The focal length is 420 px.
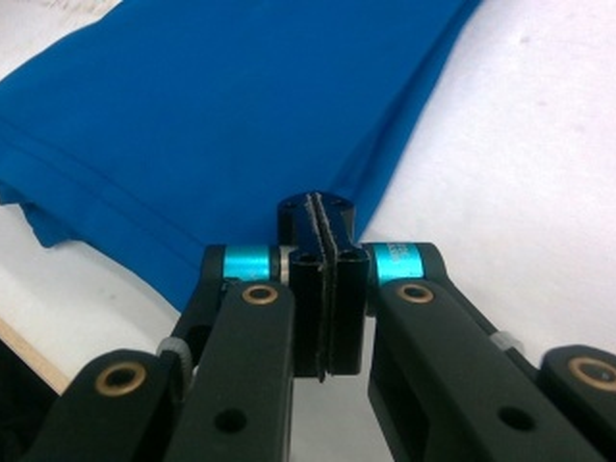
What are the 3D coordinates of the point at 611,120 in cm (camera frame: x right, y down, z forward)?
(8.6, -3.2, 12.7)

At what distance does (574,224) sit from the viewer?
11.6cm

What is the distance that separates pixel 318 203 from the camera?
0.325 ft

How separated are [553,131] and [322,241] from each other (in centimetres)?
8.6

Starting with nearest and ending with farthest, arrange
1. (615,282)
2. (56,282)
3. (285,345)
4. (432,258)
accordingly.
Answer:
(285,345)
(432,258)
(615,282)
(56,282)

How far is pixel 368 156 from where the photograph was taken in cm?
13.6

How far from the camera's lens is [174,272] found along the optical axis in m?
0.128

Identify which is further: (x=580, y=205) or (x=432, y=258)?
(x=580, y=205)

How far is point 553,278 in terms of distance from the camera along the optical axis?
111 millimetres

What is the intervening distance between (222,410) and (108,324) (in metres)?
0.097

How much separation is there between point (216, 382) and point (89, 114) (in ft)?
0.487

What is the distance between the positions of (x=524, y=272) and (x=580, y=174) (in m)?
0.034

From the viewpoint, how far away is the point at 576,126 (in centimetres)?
12.9

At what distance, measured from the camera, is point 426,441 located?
0.214 feet

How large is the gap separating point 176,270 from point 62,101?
98 millimetres

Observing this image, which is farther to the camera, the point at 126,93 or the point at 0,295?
the point at 126,93

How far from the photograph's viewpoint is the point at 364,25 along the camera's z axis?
159 millimetres

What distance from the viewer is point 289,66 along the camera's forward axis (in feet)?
0.523

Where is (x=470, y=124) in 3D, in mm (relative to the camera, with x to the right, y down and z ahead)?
(51, -34, 136)

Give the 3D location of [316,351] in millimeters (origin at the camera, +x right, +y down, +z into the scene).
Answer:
(2, 24, 85)

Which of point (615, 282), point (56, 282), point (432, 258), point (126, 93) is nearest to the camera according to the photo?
point (432, 258)

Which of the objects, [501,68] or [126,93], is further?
[126,93]

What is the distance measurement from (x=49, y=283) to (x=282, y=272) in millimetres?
104
